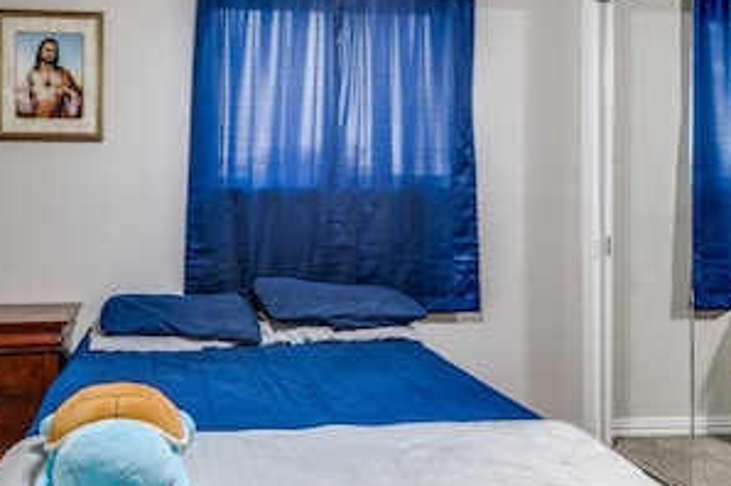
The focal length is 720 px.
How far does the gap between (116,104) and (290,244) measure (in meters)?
1.06

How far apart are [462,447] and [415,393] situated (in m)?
0.54

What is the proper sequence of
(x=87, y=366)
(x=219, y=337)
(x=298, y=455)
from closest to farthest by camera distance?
(x=298, y=455) < (x=87, y=366) < (x=219, y=337)

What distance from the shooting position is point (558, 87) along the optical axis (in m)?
3.81

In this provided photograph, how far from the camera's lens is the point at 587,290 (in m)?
3.69

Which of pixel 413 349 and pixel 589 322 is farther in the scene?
pixel 589 322

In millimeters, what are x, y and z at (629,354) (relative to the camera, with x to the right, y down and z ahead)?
(1201, 504, 3688)

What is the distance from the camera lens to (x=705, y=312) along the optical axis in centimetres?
327

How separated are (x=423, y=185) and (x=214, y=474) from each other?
87.6 inches

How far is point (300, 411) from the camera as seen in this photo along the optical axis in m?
2.15

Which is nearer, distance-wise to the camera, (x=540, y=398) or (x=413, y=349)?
(x=413, y=349)

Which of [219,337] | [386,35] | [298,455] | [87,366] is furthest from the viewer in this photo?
[386,35]

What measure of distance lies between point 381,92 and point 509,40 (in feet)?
2.42

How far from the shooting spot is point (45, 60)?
123 inches

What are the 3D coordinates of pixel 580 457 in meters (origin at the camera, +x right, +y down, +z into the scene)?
(0.48, 0.49, 1.83)

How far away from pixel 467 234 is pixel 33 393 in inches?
82.7

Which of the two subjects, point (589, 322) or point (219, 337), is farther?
point (589, 322)

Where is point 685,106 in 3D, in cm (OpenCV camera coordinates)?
(135, -60, 331)

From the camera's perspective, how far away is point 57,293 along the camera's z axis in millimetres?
3245

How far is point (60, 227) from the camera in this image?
127 inches

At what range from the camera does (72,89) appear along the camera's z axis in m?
3.17

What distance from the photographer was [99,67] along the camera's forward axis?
3.18m

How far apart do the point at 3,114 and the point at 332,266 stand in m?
1.70
